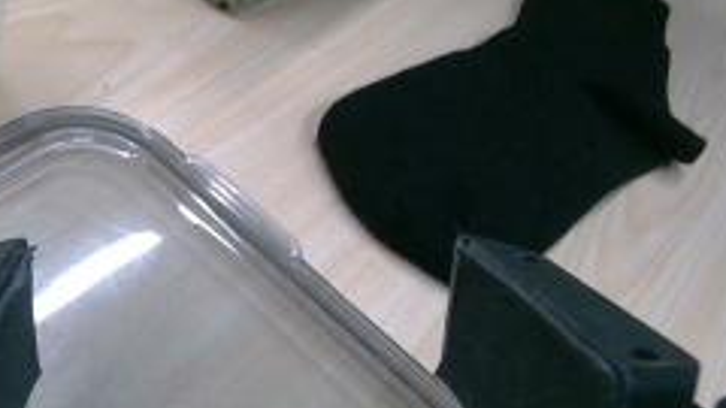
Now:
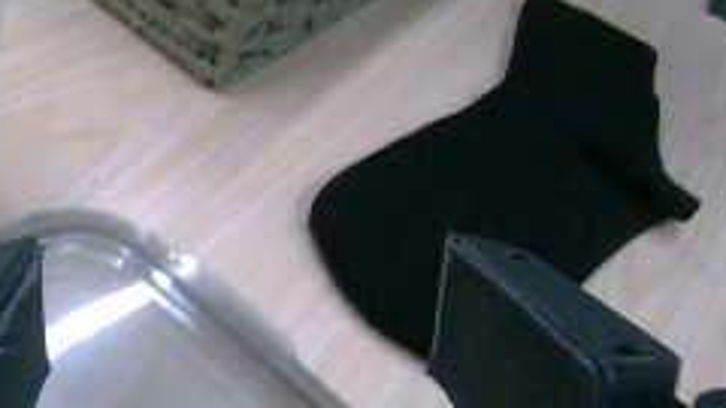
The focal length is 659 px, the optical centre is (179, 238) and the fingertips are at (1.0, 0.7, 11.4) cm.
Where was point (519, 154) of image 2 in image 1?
[527, 91]
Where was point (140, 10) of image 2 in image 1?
out of view
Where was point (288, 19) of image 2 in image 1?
out of view
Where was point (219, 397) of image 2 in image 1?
[225, 290]
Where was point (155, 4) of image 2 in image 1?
out of view
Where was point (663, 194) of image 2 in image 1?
[670, 138]
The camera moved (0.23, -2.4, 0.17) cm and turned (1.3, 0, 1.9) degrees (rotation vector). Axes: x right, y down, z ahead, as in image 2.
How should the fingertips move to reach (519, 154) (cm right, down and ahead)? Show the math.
Same point in image 1: (527, 91)
Lens distortion: small
With the camera's turn undone = (527, 91) rotated by (-1.3, 0, -1.9) degrees = (520, 95)
Parallax in y = 95 - 154 = -59 px
Pixels from centre = 95 - 238 = -143 px
Depth = (focal length * move down - pixels from centre * move ahead) / parallax = (659 * (-2.4) - (-143) * 0.17) / (-59) = (-1581.6 - (-24.31)) / (-59) = -1557.29 / (-59) = 26.4 cm
Right of the camera = (x - centre x) * depth / focal length = (519 - 179) * 26.4 / 659 = 13.6 cm
Down from the camera = (y - centre y) * depth / focal length = (154 - 238) * 26.4 / 659 = -3.4 cm
Offset = (right, down, depth) - fingertips = (13.6, -3.4, 26.4) - (1.0, 0.7, 11.4) = (12.6, -4.1, 15.0) cm
Between the fingers? no
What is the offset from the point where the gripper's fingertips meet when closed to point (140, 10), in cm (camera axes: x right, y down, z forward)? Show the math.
Same point in image 1: out of view, so can't triangulate
Depth by eye ~ 24.3 cm
Right of the camera = (x - centre x) * depth / focal length = (140 - 179) * 24.3 / 659 = -1.4 cm
Down from the camera = (y - centre y) * depth / focal length = (10 - 238) * 24.3 / 659 = -8.4 cm
Offset = (right, down, depth) - fingertips = (-1.4, -8.4, 24.3) - (1.0, 0.7, 11.4) = (-2.4, -9.1, 12.9) cm
Between the fingers? no
